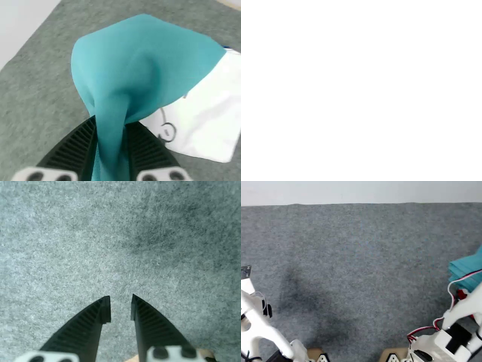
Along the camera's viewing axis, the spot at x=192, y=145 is 28.6 cm out.
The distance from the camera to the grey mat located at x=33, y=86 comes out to 40.3 cm.
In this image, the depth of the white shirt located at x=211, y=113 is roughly 28.5 cm.
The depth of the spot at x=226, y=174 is 28.1 cm.
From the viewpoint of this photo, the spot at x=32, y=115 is 38.4 cm away.
